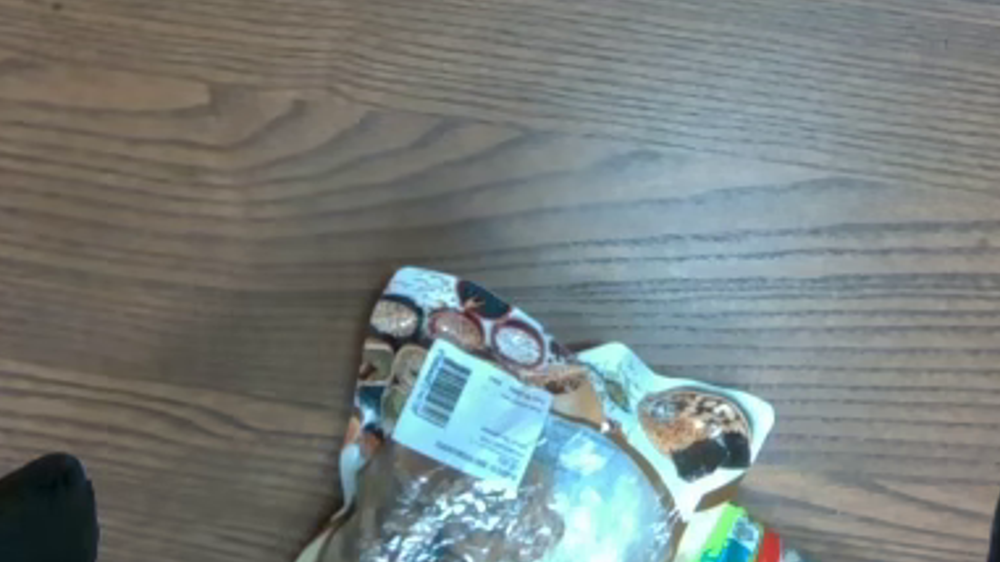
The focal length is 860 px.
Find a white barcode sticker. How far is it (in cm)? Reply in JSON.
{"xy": [471, 421], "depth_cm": 30.5}
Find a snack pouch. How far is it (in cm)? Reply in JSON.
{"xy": [547, 463], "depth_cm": 30.3}
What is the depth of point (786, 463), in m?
0.341
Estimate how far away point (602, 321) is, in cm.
34.4
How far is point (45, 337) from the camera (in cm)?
34.1
